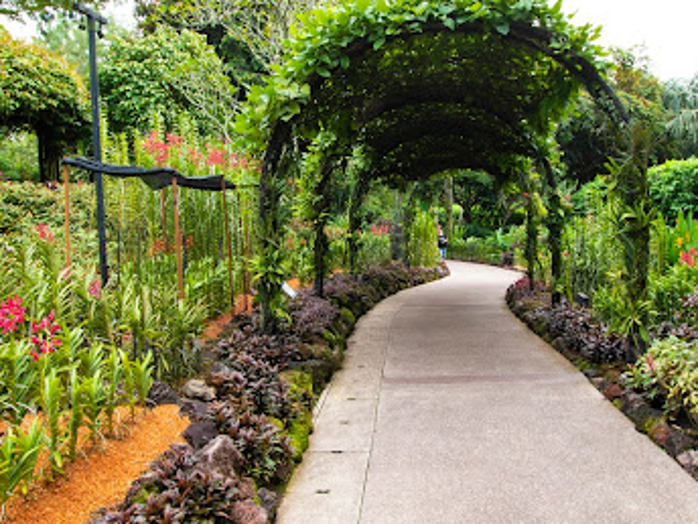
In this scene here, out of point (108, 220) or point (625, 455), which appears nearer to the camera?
point (625, 455)

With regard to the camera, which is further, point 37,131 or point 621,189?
point 37,131

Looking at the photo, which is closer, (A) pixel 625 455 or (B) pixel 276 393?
(A) pixel 625 455

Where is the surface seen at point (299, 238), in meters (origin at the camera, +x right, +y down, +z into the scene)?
(-0.77, -0.41, 9.48)

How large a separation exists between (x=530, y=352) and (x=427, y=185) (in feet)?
42.3

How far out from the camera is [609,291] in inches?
209

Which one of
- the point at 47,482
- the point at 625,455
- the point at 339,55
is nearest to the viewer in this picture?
the point at 47,482

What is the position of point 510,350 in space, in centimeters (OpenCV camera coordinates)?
(168, 89, 586)

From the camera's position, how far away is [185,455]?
9.22 feet

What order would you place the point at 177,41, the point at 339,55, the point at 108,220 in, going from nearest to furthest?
the point at 339,55, the point at 108,220, the point at 177,41

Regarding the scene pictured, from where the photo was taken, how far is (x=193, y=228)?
19.9 feet

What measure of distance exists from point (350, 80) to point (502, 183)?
5481 mm

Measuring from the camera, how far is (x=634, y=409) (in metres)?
3.77

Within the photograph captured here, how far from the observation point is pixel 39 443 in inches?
91.1

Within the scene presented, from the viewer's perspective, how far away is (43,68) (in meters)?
10.1

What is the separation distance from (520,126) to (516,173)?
6.74 feet

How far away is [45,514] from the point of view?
2.42m

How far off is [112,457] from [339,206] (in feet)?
24.5

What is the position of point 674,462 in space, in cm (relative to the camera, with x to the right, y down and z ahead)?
(184, 112, 316)

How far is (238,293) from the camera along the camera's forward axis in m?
6.85

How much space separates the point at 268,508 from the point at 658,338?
9.85 feet

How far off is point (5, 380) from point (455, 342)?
462cm

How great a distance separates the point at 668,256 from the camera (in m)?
4.95
